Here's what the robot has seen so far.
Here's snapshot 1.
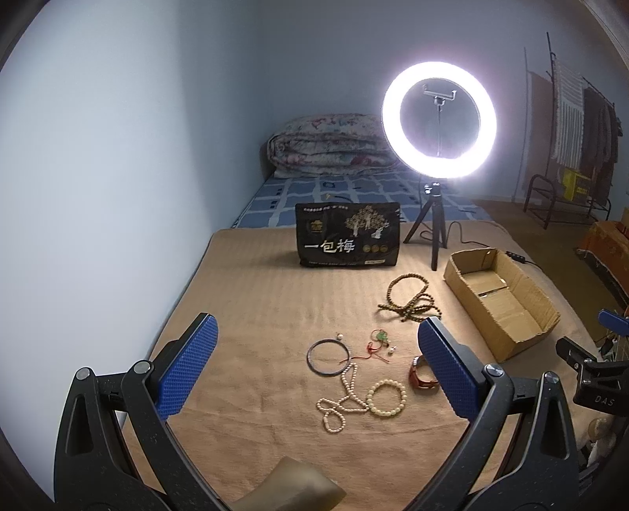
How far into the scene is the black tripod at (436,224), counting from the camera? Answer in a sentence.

By my estimate, the black tripod at (436,224) is 0.522 m from the camera.

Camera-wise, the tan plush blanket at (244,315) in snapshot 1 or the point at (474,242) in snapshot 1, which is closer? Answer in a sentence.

The tan plush blanket at (244,315) in snapshot 1 and the point at (474,242) in snapshot 1 differ in depth, and the closer of them is the tan plush blanket at (244,315) in snapshot 1.

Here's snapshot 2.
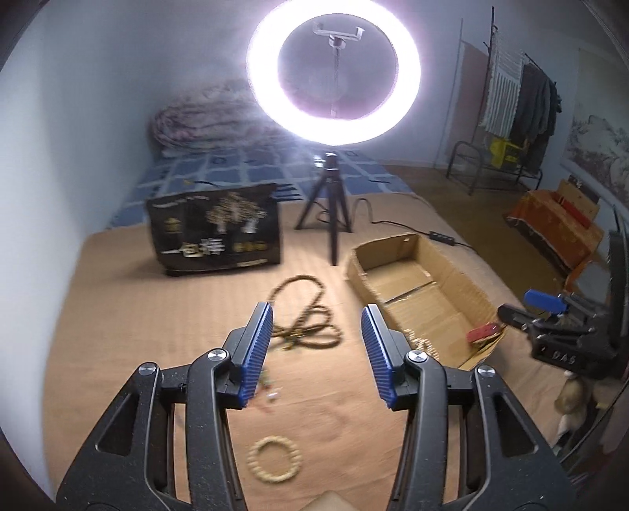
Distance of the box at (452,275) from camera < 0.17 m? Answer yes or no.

no

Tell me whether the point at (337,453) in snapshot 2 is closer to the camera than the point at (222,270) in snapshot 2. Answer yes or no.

yes

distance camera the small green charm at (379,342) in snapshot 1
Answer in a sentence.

In camera coordinates, the small green charm at (379,342) in snapshot 1 has a depth of 0.379 m.

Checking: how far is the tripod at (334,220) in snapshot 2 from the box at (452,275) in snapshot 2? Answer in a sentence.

The 3D distance between the tripod at (334,220) in snapshot 2 and the box at (452,275) in snapshot 2 comes to 0.240 m.

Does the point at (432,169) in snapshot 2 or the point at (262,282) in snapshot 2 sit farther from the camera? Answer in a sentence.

In terms of distance to the camera, between the point at (432,169) in snapshot 2 and the point at (262,282) in snapshot 2 the larger belongs to the point at (432,169) in snapshot 2.

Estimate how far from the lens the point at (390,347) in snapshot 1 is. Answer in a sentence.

The estimated depth of the point at (390,347) in snapshot 1 from the camera is 0.365 m.

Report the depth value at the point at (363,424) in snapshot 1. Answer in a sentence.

Measured from the camera, the point at (363,424) in snapshot 1 is 0.260 m away.

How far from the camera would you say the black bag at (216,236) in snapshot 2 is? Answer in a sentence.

The camera is separated from the black bag at (216,236) in snapshot 2 by 0.389 m.

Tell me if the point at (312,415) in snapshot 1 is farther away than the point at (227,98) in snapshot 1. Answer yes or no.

no

